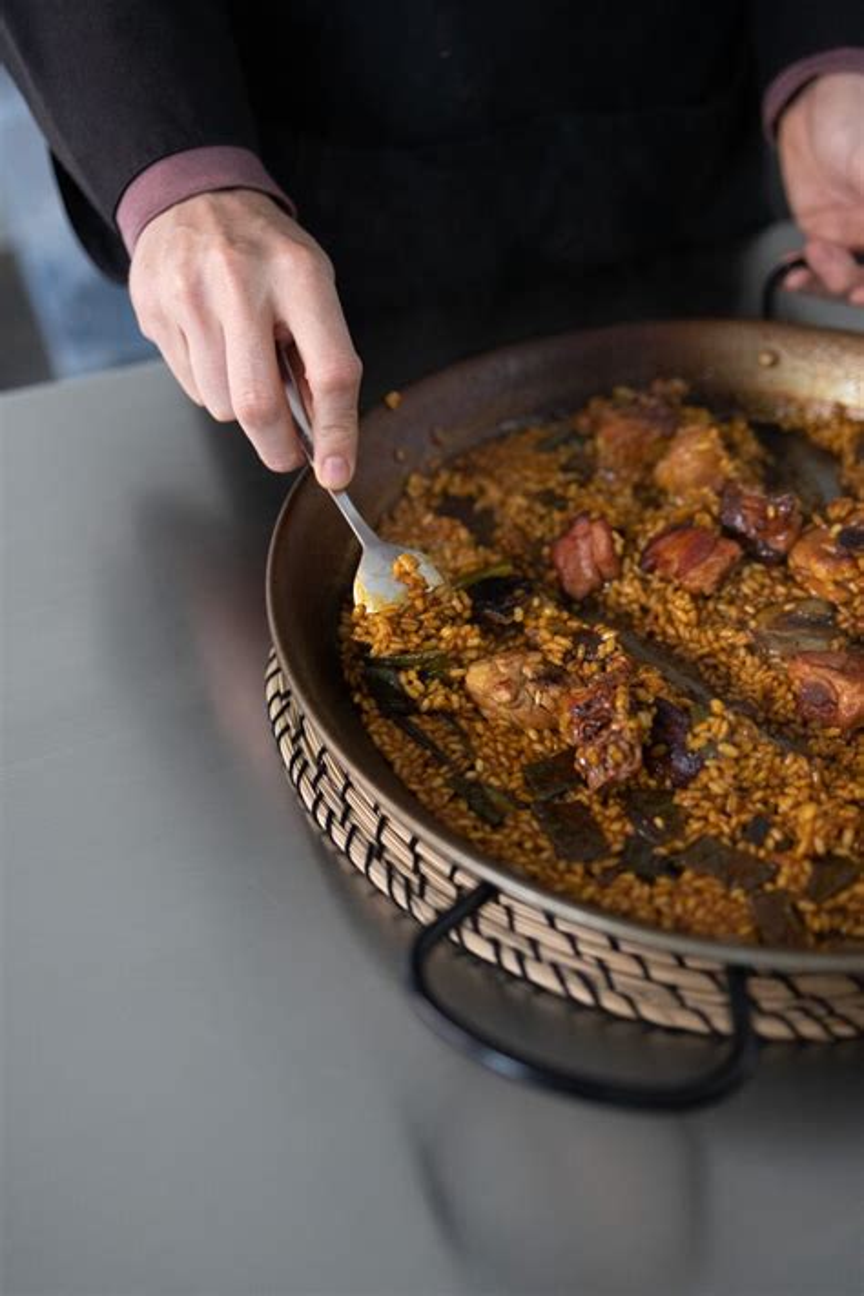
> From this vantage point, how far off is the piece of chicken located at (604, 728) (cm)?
Maybe 73.1 centimetres.
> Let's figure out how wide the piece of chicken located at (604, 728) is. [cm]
Best guess: 3.2 centimetres.
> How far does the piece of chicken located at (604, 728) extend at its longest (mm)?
54 millimetres, roughly.
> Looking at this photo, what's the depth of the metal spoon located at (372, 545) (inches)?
Looks like 31.9 inches.
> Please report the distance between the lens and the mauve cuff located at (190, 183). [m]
It's 0.809 metres away.
